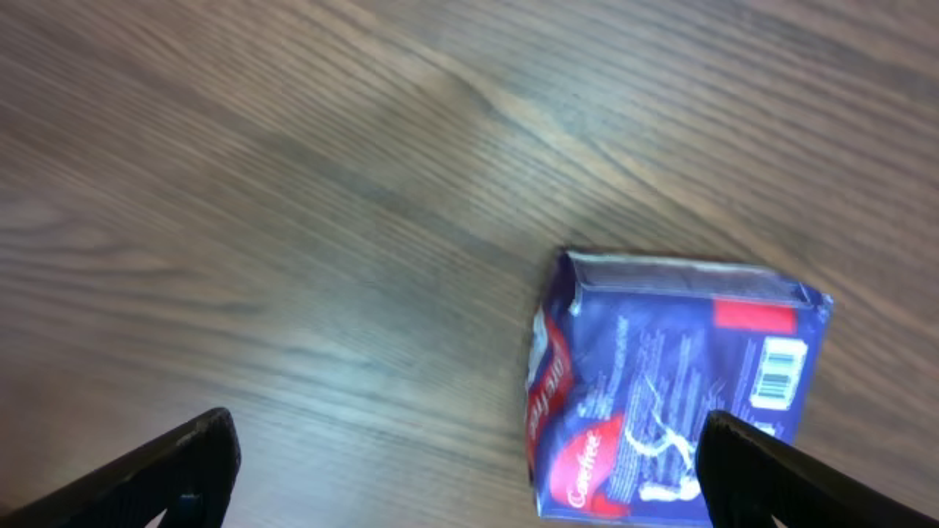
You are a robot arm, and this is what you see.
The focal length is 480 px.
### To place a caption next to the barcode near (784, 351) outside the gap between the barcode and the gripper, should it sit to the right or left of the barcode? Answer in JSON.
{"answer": "right"}

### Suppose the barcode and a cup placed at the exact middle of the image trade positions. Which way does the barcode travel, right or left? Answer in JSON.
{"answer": "left"}

